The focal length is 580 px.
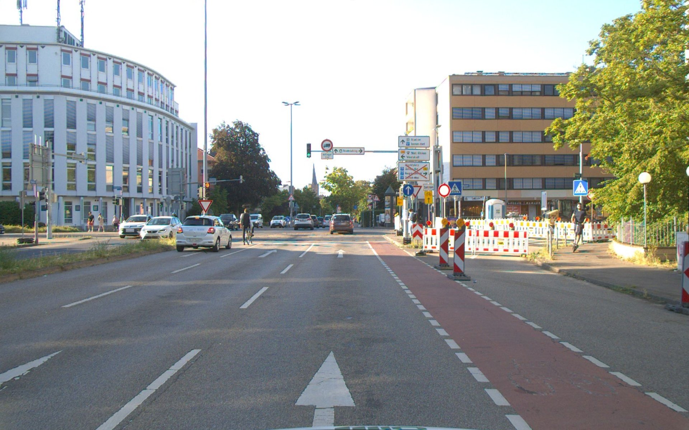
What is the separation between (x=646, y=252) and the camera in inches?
709

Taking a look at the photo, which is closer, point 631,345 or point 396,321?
point 631,345

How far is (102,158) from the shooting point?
7320 cm

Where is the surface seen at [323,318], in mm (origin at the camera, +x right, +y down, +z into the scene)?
(-400, 1542, 8737)

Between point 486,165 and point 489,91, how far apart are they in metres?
9.57

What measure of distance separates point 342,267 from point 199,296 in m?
6.85

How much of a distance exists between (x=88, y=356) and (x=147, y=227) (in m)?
35.9

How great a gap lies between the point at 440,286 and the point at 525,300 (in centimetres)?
234

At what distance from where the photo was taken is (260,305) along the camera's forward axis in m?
9.94

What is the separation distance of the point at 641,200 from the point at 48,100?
68.3 metres

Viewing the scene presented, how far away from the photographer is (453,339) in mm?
7416

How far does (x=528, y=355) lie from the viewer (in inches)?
258

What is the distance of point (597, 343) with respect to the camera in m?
7.32

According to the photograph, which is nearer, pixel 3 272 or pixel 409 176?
pixel 3 272

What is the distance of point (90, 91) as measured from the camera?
7374 centimetres

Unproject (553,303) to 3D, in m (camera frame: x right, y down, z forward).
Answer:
(3.74, 1.61, 10.65)

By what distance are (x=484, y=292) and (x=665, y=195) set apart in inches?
455

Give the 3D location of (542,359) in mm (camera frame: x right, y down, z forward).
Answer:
(2131, 1559, 6409)

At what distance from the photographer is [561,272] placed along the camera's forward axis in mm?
16811

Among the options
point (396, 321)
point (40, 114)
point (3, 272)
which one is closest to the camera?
point (396, 321)

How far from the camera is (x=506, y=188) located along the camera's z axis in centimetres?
7300

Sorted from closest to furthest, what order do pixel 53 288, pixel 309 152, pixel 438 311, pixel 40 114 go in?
pixel 438 311 → pixel 53 288 → pixel 309 152 → pixel 40 114

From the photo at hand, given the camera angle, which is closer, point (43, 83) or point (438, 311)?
point (438, 311)
